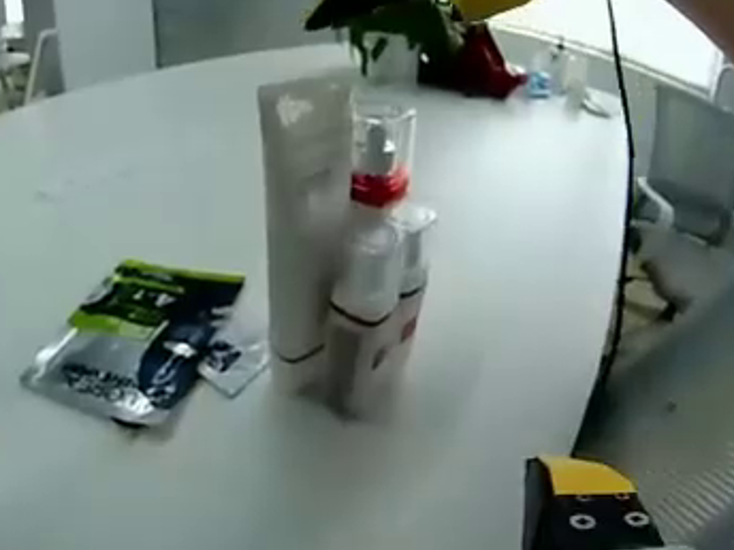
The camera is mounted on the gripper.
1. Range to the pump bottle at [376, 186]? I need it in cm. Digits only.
23.7
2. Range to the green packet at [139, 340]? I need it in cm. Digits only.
28.2
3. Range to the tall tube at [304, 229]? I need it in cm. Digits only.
20.7
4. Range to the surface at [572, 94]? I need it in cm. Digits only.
130.8
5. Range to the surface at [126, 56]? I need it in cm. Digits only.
242.4
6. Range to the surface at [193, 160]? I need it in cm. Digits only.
55.3
